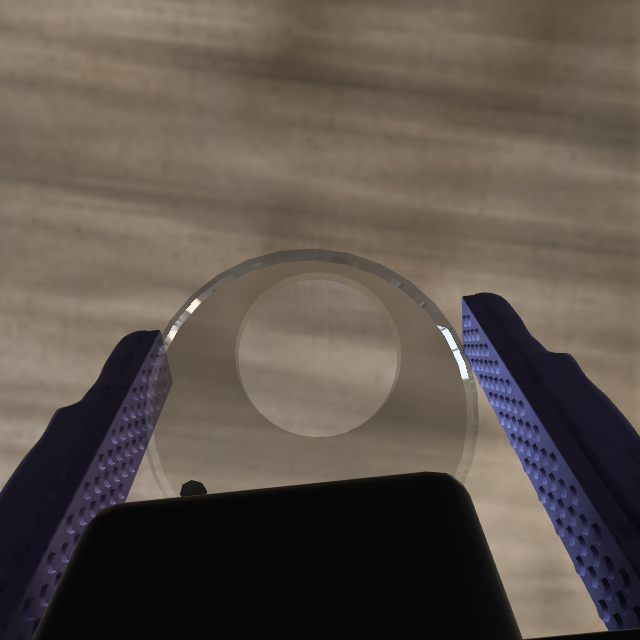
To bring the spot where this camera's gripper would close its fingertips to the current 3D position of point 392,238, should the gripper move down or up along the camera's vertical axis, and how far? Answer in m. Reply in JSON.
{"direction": "up", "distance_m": 0.035}

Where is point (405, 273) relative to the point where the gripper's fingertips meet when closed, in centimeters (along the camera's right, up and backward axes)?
(3.3, 2.3, -5.7)

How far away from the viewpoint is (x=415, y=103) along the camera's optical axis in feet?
0.72

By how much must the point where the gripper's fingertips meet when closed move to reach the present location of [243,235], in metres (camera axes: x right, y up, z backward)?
(-0.026, 0.036, -0.057)

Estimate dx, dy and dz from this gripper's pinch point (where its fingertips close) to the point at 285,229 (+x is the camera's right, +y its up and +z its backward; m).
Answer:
(-0.011, 0.039, -0.056)

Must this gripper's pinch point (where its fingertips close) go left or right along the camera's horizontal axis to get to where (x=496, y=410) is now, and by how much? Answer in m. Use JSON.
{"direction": "right", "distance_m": 0.042}

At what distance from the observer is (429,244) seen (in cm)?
22.5

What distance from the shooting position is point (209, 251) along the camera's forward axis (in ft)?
0.74

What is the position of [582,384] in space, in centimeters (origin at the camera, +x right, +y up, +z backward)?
(5.0, -1.2, -11.7)

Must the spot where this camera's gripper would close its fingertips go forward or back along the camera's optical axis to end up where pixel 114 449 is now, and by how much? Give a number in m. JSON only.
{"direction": "back", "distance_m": 0.044}

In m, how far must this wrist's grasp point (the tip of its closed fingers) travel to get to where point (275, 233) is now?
0.07

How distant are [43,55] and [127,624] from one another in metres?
0.23

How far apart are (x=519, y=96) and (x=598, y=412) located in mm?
149

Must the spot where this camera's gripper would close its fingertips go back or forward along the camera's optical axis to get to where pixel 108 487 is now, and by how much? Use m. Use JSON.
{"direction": "back", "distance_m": 0.050}

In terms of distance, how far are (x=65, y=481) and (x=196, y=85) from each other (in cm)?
16.0

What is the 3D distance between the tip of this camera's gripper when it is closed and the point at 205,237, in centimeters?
7.9

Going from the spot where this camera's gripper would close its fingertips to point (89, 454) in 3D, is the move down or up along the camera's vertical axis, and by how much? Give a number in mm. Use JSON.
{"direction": "down", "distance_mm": 20}

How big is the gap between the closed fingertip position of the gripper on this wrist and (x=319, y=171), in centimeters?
8.1

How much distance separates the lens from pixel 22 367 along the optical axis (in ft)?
0.76

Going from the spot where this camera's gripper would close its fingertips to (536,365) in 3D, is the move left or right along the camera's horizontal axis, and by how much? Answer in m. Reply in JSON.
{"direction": "right", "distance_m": 0.046}
